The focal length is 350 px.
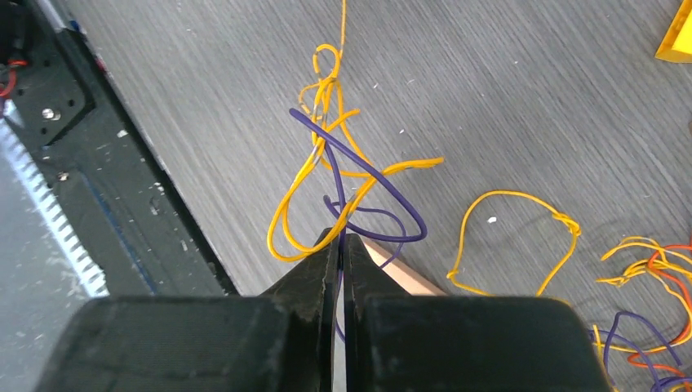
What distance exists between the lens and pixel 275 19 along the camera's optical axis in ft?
0.81

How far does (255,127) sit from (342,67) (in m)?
0.08

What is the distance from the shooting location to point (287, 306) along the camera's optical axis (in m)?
0.04

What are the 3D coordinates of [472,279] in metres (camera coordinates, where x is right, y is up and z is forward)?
(0.081, -0.054, 0.231)

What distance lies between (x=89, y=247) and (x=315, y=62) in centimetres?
25.8

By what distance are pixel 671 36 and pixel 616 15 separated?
2.8 cm

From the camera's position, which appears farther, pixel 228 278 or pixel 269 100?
pixel 228 278

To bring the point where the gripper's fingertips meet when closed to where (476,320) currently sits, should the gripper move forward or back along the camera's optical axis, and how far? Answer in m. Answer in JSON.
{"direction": "back", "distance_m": 0.117}

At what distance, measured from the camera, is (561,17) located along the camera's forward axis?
20.1 centimetres

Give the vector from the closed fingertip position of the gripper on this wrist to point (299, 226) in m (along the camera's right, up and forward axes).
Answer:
(-0.033, -0.005, 0.110)

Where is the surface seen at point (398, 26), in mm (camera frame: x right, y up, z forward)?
(32, 109, 225)

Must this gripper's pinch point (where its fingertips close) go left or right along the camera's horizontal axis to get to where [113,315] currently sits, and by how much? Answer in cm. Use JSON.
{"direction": "left", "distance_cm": 1.9}

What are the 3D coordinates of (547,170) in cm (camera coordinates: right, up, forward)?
(12.0, 1.6, 21.2)

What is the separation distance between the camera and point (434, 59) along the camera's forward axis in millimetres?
221

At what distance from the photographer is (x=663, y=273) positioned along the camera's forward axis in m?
0.20

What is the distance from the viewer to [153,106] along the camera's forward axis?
0.28 m

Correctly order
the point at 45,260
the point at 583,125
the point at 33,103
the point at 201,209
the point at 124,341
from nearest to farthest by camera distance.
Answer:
the point at 124,341 → the point at 583,125 → the point at 201,209 → the point at 33,103 → the point at 45,260

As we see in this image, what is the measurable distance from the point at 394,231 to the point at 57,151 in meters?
0.30

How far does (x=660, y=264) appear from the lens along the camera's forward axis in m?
0.20

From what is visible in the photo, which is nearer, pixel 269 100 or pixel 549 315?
pixel 549 315

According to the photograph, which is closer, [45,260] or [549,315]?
[549,315]

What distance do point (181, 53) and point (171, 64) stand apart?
12mm

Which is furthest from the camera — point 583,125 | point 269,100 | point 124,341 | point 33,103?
point 33,103

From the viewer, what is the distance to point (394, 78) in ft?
0.75

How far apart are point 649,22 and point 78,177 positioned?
0.42 metres

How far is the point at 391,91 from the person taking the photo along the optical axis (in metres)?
0.23

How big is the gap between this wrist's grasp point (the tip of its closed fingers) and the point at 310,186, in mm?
109
